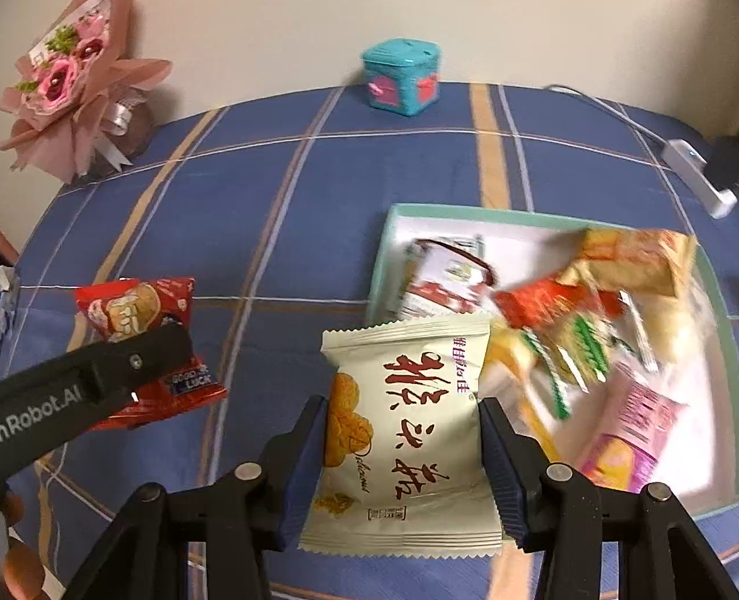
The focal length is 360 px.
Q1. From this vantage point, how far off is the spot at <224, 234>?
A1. 33.4 centimetres.

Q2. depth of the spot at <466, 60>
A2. About 41.5 centimetres.

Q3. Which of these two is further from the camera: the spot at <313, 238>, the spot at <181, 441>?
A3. Probably the spot at <313, 238>.

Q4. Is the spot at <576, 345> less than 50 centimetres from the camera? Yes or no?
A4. yes

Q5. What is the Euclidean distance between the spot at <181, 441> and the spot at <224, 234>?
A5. approx 20.3 centimetres

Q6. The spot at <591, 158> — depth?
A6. Estimated at 32.4 centimetres.

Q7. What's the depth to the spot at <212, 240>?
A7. I'd estimate 33.2 centimetres.

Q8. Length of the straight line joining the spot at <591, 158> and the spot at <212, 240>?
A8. ~42.3 centimetres

